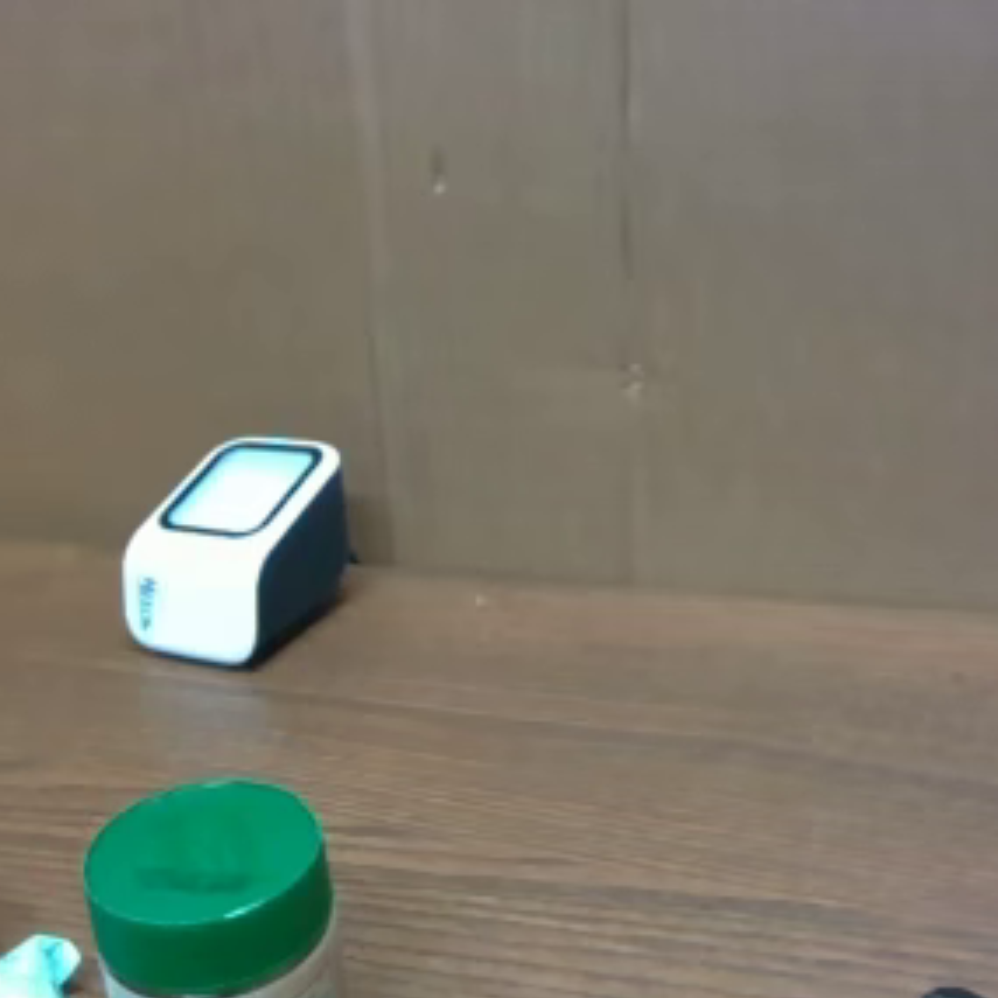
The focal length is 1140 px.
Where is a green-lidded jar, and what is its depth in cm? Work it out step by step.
Location: (204, 863)
Edges: (110, 986), (338, 946)
Span in the image = √((338 - 110)² + (986 - 946)²) = 231 px
Actual span ≈ 6.1 cm
Distance = focal length × actual span / span in the image = 1140 × 6.1 / 231 = 30.1 cm
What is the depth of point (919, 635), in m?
0.553
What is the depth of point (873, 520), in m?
0.575
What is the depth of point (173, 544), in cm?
60.3
